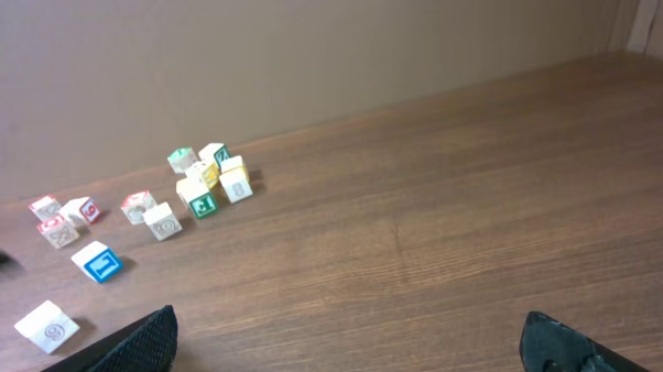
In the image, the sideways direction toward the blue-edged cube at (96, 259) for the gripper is left.
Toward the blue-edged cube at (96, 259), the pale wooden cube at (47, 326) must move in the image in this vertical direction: up.
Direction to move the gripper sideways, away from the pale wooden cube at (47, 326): right.
